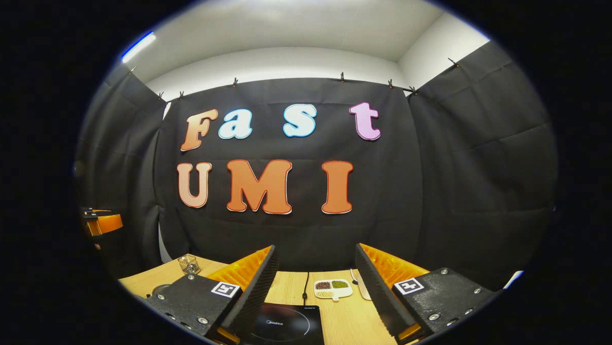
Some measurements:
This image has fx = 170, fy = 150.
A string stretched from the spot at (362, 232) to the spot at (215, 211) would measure 0.83 meters.
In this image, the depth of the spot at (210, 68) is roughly 1.14 meters.
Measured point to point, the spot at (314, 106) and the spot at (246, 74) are 0.86 meters apart.
